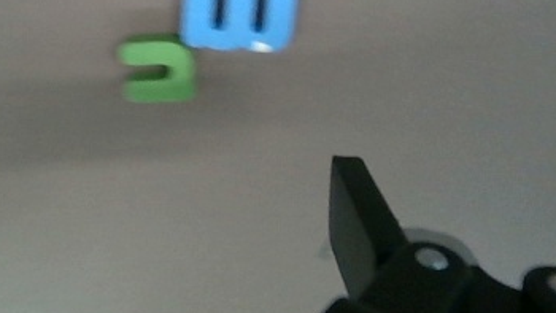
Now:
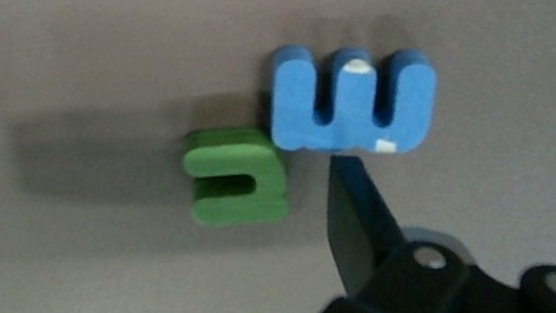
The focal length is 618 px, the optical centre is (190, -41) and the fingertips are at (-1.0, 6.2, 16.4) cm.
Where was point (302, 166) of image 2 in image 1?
[203, 58]
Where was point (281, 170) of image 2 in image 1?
[190, 63]
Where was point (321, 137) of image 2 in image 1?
[217, 38]
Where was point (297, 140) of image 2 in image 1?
[200, 40]
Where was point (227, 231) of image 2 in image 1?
[151, 107]
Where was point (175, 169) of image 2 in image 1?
[112, 62]
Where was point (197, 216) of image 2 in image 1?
[128, 95]
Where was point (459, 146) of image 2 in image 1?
[312, 50]
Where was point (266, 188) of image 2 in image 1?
[178, 75]
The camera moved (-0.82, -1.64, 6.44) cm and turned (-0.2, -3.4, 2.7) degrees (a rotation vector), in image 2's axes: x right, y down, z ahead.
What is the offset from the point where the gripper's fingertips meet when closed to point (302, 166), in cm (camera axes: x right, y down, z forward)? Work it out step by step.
Match in image 1: (203, 58)
Lens distortion: small
Without the rotation = (203, 58) rotated by (0.2, 3.4, -2.7) degrees = (244, 55)
Parallax in y = 55 - 166 = -111 px
Pixels from centre = 55 - (-41) = 96 px
Depth = (focal length * move down - pixels from centre * move ahead) / parallax = (618 * (-1.64) - 96 * 6.44) / (-111) = (-1013.52 - 618.24) / (-111) = -1631.76 / (-111) = 14.7 cm
Right of the camera = (x - centre x) * depth / focal length = (302 - 190) * 14.7 / 618 = 2.7 cm
Down from the camera = (y - centre y) * depth / focal length = (166 - (-41)) * 14.7 / 618 = 4.9 cm
Offset = (right, down, depth) - fingertips = (2.7, 4.9, 14.7) - (-1.0, 6.2, 16.4) = (3.7, -1.3, -1.7) cm
Would the fingertips close on that exact spot? maybe
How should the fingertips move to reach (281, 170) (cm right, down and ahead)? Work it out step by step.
Match in image 1: (190, 63)
Lens distortion: small
Without the rotation = (190, 63) rotated by (0.2, 3.4, -2.7) degrees = (232, 60)
Parallax in y = 60 - 170 = -110 px
Pixels from centre = 60 - (-41) = 101 px
Depth = (focal length * move down - pixels from centre * move ahead) / parallax = (618 * (-1.64) - 101 * 6.44) / (-110) = (-1013.52 - 650.44) / (-110) = -1663.96 / (-110) = 15.1 cm
Right of the camera = (x - centre x) * depth / focal length = (281 - 190) * 15.1 / 618 = 2.2 cm
Down from the camera = (y - centre y) * depth / focal length = (170 - (-41)) * 15.1 / 618 = 5.2 cm
Offset = (right, down, depth) - fingertips = (2.2, 5.2, 15.1) - (-1.0, 6.2, 16.4) = (3.2, -1.0, -1.3) cm
Would the fingertips close on that exact spot? maybe
